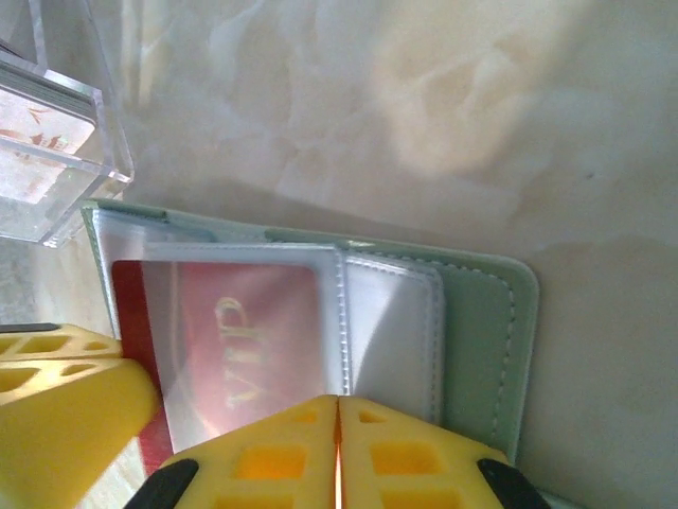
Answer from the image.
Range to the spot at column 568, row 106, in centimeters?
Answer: 6.0 cm from the camera.
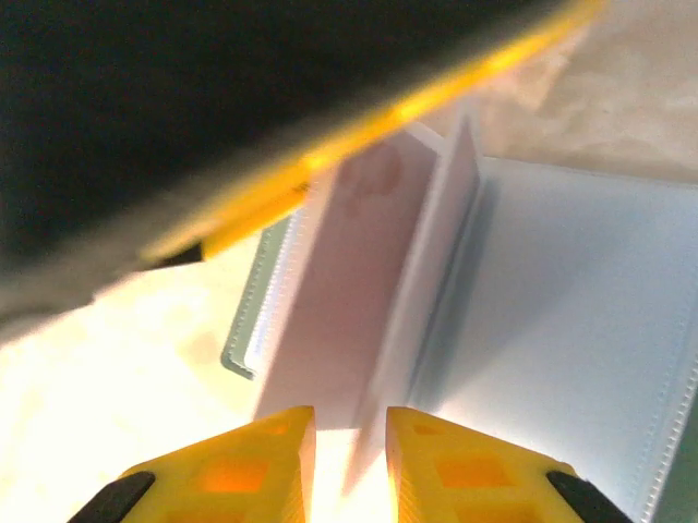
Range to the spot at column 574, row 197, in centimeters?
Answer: 13.0 cm from the camera.
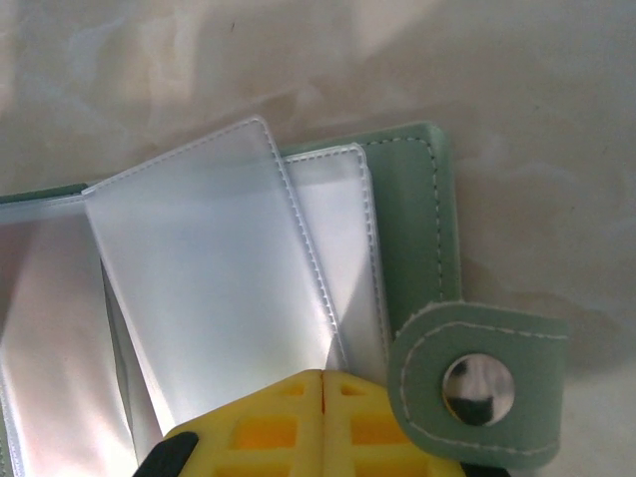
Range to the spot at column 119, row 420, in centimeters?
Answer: 11.1 cm from the camera.
